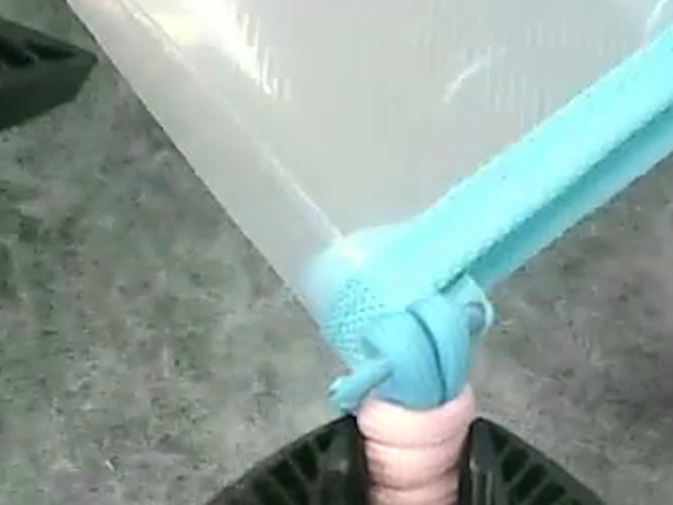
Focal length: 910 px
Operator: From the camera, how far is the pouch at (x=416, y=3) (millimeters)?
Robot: 185
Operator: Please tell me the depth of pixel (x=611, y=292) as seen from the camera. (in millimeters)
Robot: 207
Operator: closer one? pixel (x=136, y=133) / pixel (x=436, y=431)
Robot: pixel (x=436, y=431)
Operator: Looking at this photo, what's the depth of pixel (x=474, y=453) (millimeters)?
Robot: 122
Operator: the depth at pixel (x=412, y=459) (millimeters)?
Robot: 125
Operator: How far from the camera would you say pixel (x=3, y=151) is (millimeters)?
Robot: 216
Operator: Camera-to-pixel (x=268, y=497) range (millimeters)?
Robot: 113
